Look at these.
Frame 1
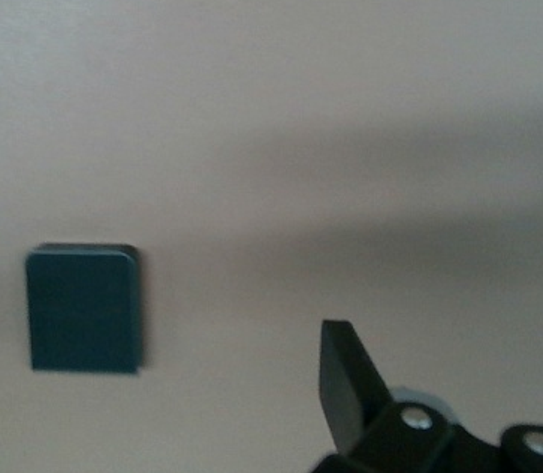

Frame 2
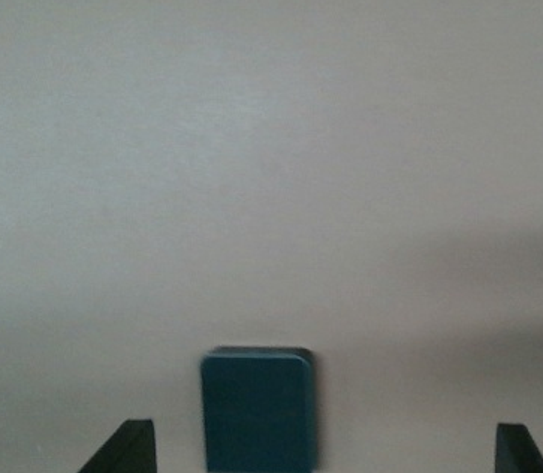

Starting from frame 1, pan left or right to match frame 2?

Left

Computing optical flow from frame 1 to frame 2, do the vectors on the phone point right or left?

Right

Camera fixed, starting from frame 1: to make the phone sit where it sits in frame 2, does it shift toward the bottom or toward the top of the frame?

Toward the bottom

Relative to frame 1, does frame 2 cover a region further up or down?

Up

